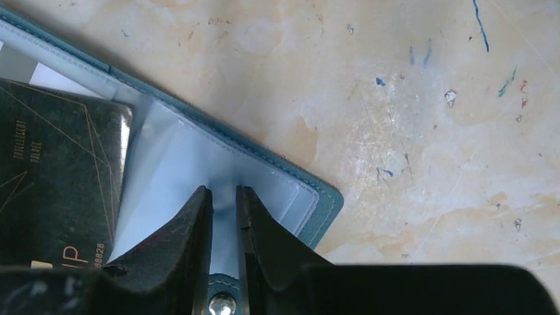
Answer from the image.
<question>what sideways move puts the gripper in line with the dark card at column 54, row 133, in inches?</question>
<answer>Something like 2.4 inches left.</answer>
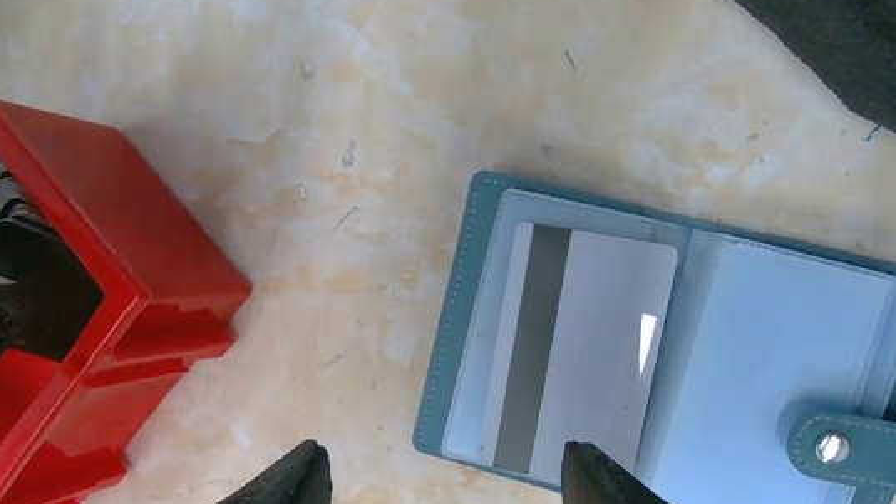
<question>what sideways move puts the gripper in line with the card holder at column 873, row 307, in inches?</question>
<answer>Something like 5.0 inches right.</answer>
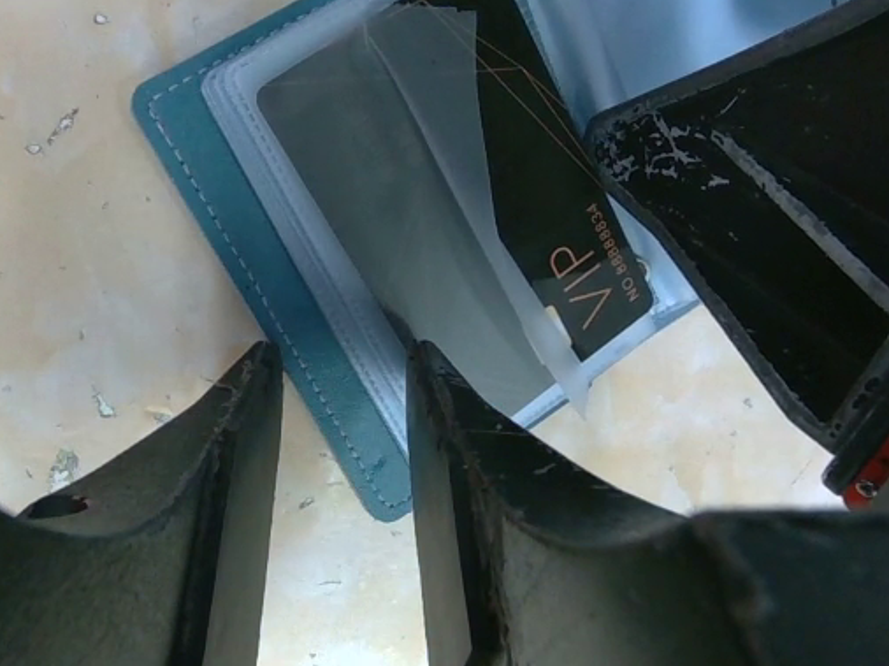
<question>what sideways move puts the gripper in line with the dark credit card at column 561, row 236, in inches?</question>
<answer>Something like 1.9 inches right.</answer>
